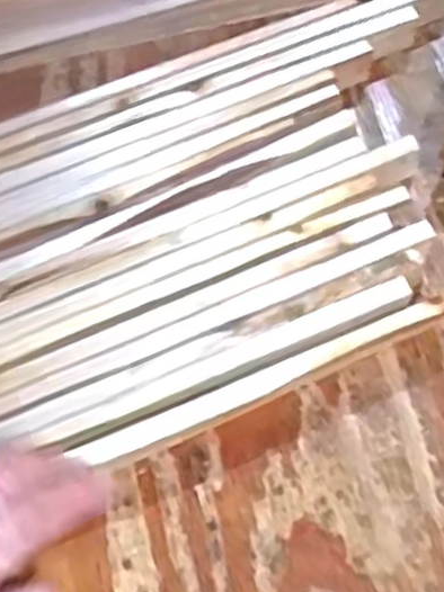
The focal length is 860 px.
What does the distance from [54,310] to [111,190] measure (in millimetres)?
96

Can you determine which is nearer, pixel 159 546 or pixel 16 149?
pixel 159 546

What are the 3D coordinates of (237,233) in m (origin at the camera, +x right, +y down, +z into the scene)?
(0.011, -0.044, 0.606)

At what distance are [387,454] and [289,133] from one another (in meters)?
0.241

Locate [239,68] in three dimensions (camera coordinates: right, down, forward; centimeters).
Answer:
(1.3, -18.0, 66.5)

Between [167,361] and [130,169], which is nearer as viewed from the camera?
[167,361]

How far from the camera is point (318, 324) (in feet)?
1.887

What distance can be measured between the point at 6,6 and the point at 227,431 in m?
0.381

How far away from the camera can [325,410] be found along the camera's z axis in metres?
0.595

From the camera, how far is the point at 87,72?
725mm

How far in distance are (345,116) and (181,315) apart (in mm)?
202

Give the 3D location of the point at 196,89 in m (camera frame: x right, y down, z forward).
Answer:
(-0.020, -0.160, 0.658)

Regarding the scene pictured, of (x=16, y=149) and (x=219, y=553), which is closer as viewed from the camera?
(x=219, y=553)

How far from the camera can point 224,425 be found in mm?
595

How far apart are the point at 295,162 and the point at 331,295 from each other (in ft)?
0.360

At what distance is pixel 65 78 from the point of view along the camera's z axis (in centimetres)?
72.3

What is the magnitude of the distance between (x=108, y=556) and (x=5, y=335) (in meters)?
0.151

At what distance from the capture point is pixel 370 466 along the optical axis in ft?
1.897

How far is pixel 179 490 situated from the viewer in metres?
0.577

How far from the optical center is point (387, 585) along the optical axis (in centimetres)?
54.8

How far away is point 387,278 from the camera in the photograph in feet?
1.933
